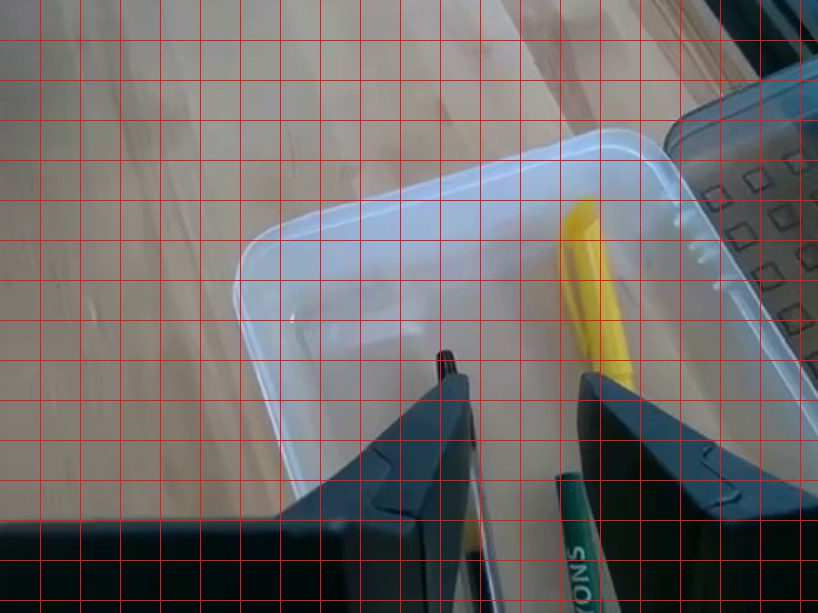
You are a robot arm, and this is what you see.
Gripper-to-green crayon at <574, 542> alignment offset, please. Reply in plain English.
In its own frame, the gripper should go toward the green crayon at <574, 542> by 19 millimeters to the right and 63 millimeters down.
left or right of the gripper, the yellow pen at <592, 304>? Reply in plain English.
From the hand's current position, the yellow pen at <592, 304> is to the right.
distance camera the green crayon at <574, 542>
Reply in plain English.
The range from the camera to the green crayon at <574, 542> is 157 millimeters.
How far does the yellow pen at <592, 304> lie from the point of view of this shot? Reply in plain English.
The range from the camera to the yellow pen at <592, 304> is 183 millimeters.
